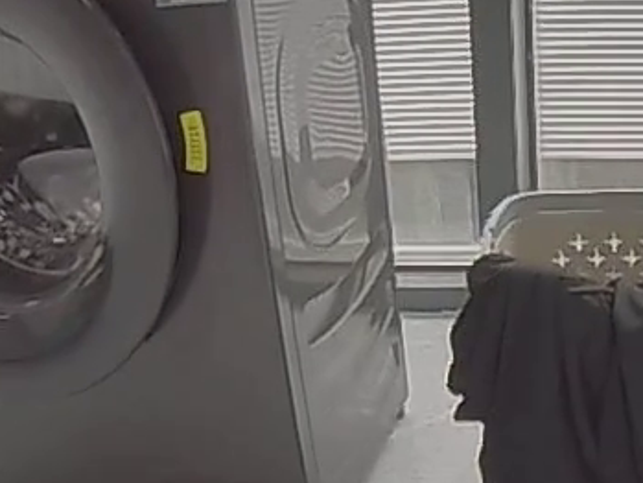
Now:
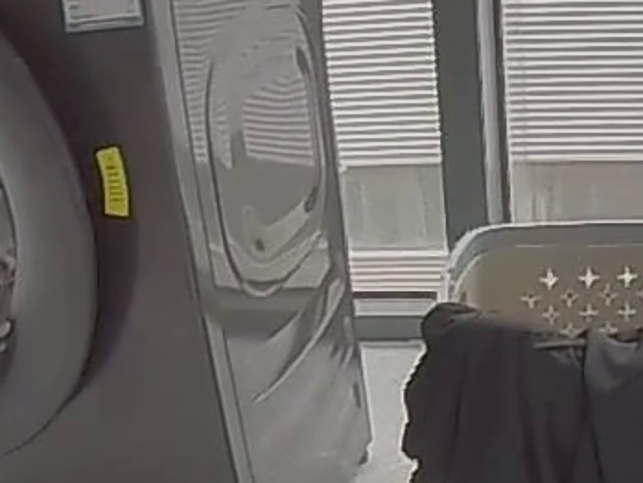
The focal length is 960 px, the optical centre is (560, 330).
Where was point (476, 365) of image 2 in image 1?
[516, 307]
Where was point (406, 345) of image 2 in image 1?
[444, 305]
